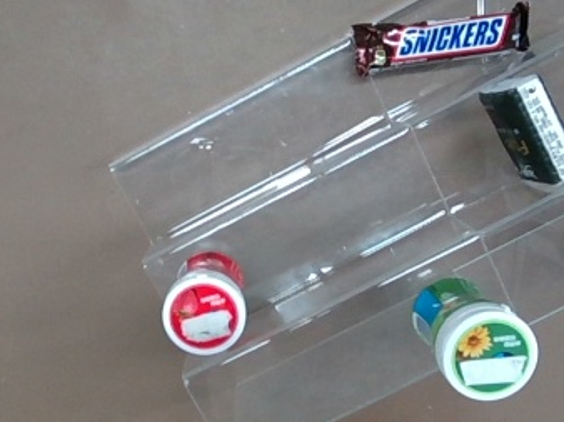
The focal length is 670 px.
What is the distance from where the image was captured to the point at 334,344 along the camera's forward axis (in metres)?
0.51

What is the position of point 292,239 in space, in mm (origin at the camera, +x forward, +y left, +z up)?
(572, -9, -25)

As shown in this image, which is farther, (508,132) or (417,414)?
(417,414)

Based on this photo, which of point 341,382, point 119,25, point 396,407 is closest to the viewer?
point 341,382

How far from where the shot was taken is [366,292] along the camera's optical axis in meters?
0.52

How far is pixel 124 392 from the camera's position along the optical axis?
0.59m

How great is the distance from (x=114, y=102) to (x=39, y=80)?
0.06 m

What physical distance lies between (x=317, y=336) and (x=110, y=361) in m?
0.19

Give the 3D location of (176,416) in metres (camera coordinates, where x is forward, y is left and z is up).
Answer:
(0.594, 0.096, -0.187)

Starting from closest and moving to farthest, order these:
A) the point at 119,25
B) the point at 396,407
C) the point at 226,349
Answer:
the point at 226,349 < the point at 119,25 < the point at 396,407

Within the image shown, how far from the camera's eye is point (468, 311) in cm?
35.9

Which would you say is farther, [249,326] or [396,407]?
[396,407]

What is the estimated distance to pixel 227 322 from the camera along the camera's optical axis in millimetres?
407

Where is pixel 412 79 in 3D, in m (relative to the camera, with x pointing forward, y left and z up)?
(0.552, -0.107, 0.108)

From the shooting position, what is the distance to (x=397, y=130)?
558mm

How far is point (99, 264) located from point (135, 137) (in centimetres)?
11.6

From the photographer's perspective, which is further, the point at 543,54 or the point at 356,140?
the point at 356,140

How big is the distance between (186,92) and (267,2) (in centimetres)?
9.9

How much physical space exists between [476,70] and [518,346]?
270mm

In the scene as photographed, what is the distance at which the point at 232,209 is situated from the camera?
0.56 meters

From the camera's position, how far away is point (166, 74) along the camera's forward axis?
0.55 metres

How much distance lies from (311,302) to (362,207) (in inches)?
3.69

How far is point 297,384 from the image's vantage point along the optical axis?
50.1 centimetres
